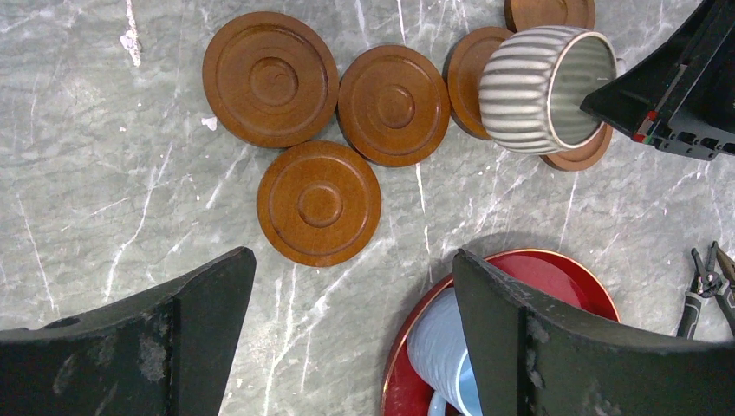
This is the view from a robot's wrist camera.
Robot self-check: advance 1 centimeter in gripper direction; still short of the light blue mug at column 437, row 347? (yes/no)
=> Yes
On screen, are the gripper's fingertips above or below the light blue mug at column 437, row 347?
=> The gripper's fingertips appear above the light blue mug at column 437, row 347 in the photo.
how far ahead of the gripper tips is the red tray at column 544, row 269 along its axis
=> 13.0 centimeters more.
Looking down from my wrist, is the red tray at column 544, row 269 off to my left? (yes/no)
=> No
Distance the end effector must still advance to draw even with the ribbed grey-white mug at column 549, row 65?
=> Close to 16.4 centimeters.
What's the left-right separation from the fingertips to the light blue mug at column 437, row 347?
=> It's 6.5 centimeters to the right.
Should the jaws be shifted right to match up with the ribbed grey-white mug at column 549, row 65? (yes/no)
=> Yes
